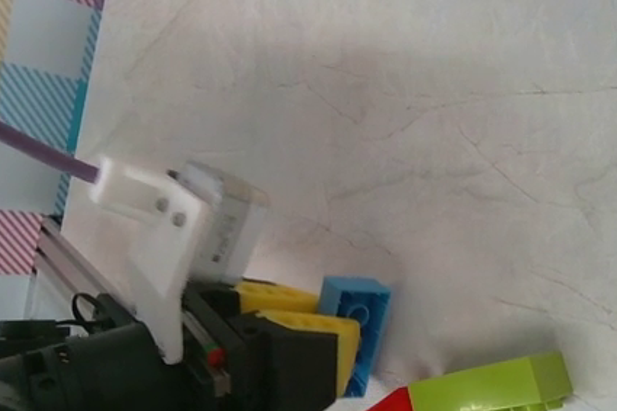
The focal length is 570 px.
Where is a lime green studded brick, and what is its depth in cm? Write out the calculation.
Position in the image: (530, 384)
Edge pixels: (414, 409), (568, 378)
Size in pixels = √((568 − 414)² + (409 − 378)²) = 157 px
True size ≈ 6.9 cm
Depth = focal length × true size ÷ size in pixels = 570 × 6.9 ÷ 157 = 25.1 cm
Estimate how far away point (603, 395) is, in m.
0.238
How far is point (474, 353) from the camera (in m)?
0.282
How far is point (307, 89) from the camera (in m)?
0.380
